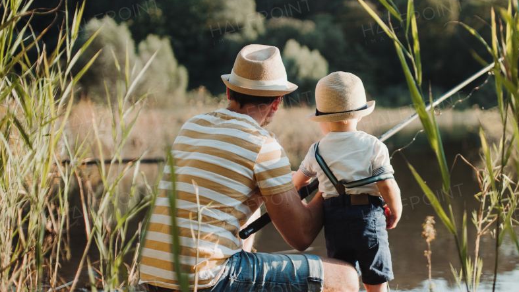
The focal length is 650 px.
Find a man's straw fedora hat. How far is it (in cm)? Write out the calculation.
Location: (258, 72)
Endpoints: (231, 68), (297, 86)
Span in pixels = √((297 - 231)² + (86 - 68)²) = 68 px
Physical span ≈ 23.4 cm
Depth = focal length × physical span / span in pixels = 650 × 23.4 / 68 = 223.7 cm
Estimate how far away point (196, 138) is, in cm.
212.7
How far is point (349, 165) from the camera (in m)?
2.339
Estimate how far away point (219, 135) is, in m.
2.105
